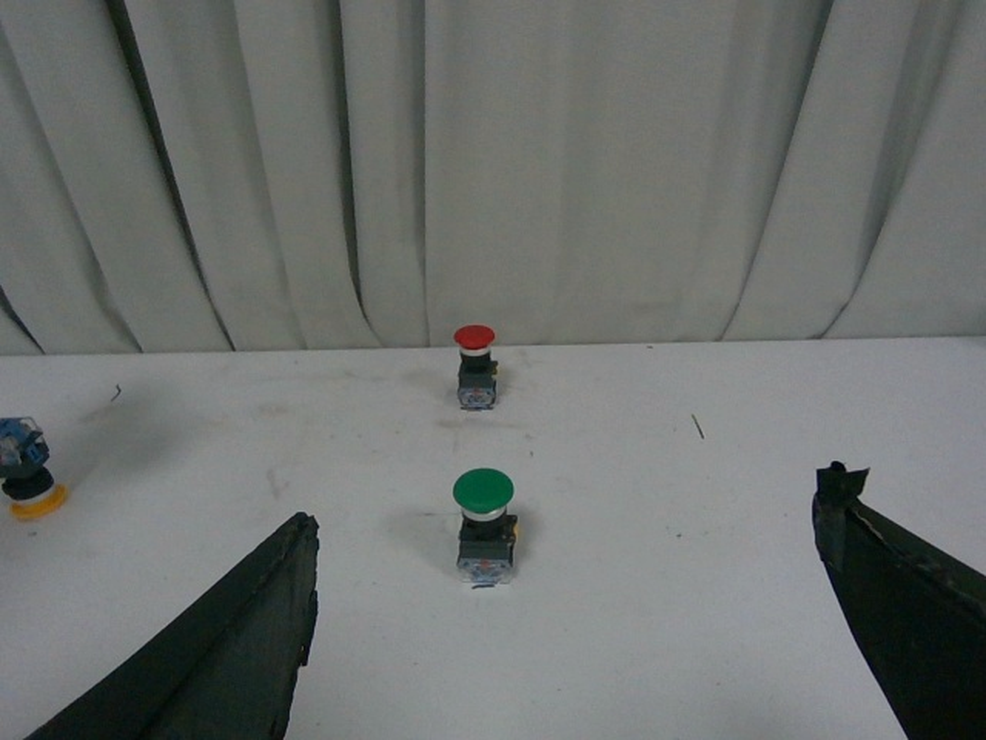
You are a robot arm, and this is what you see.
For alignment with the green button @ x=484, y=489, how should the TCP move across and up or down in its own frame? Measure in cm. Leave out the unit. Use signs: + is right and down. -1.5, 18.6
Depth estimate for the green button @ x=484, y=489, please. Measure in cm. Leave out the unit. 38.8
